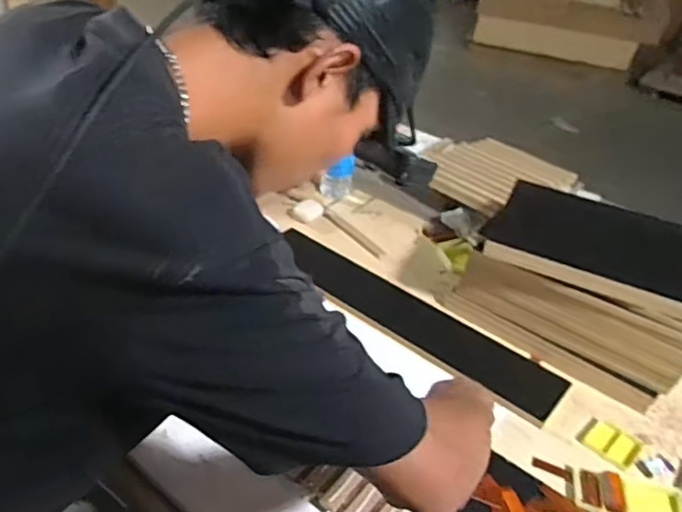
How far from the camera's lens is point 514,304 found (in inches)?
41.10

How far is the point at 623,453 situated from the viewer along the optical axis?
0.90m

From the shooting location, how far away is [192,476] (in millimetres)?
713

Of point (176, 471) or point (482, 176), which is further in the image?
point (482, 176)

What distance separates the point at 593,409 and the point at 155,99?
83.7 cm

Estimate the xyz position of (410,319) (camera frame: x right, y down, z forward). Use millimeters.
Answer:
(118, 116, 1109)

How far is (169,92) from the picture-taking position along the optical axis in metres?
0.44

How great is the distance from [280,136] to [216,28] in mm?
102

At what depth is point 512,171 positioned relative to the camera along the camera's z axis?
142.4 centimetres

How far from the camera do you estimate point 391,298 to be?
1131 millimetres

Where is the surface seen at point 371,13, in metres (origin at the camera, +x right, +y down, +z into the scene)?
(0.021, -0.193, 0.505)

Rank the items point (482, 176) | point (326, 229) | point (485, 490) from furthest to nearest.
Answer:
point (482, 176) → point (326, 229) → point (485, 490)

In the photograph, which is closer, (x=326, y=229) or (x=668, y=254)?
(x=668, y=254)

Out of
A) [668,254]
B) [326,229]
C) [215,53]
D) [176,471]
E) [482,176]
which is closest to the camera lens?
[215,53]

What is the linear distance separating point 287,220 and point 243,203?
2.732 feet

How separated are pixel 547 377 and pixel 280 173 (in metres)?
0.64

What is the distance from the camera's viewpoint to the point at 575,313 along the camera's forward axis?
0.99 m

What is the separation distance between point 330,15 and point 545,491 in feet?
2.21

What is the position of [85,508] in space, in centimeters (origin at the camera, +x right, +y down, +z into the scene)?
(-58.0, 57.3, 125.2)

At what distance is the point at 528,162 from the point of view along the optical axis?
1470mm

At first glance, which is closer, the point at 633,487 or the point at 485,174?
the point at 633,487

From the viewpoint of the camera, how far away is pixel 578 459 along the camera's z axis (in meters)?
0.88

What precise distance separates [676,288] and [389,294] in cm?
47.7
